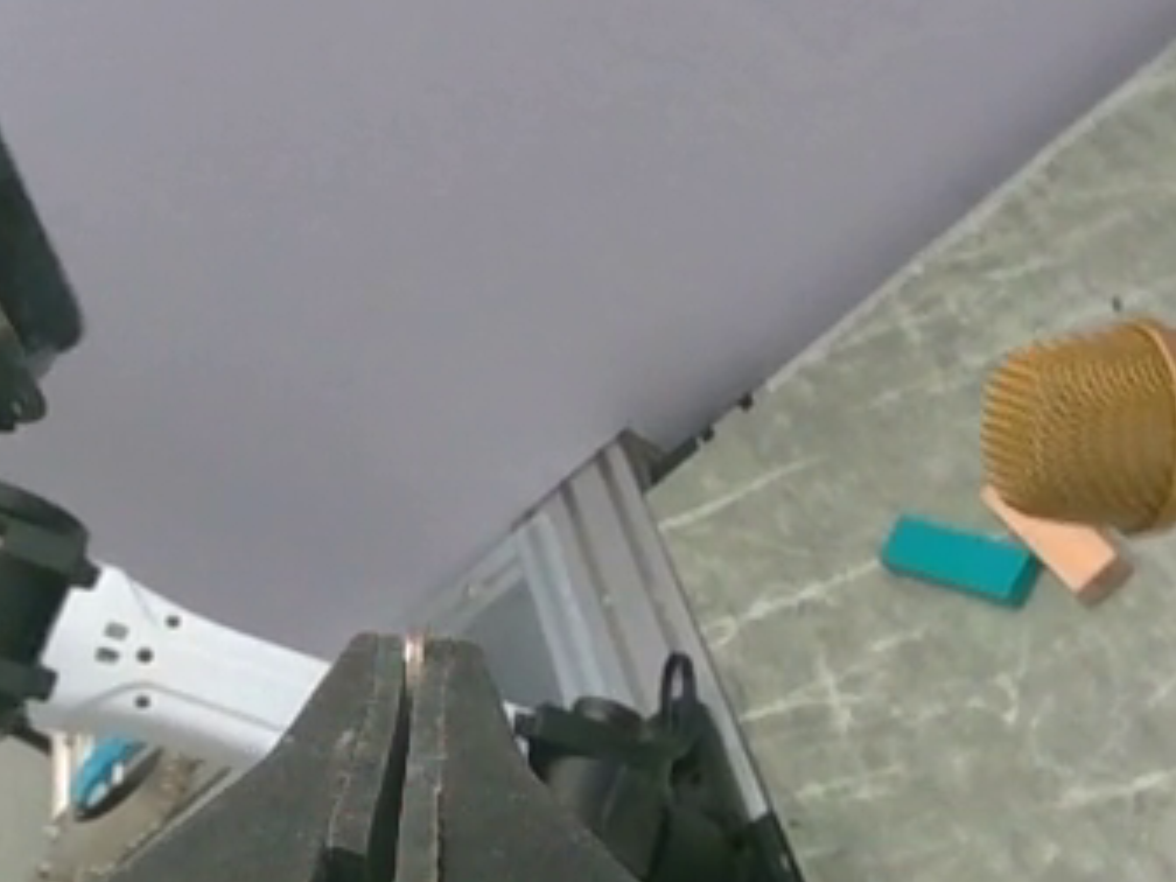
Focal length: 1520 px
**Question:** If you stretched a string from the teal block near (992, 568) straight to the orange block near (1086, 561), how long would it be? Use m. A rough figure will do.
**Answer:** 0.05

